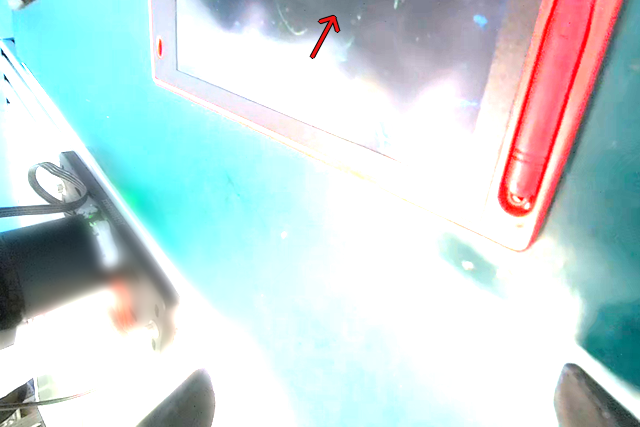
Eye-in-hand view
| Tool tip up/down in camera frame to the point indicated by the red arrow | up |
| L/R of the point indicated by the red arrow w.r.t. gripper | left |
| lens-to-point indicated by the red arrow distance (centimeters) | 13.6 |
